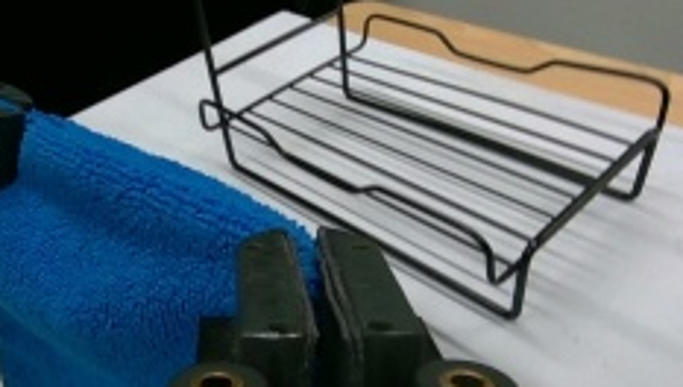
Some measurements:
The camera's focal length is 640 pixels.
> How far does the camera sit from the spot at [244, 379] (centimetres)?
around 6.9 cm
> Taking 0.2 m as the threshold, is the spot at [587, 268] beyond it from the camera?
yep
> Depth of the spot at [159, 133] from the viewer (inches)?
around 17.4 in
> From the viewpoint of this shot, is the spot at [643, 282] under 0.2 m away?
nope
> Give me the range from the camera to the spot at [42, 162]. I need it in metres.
around 0.164 m
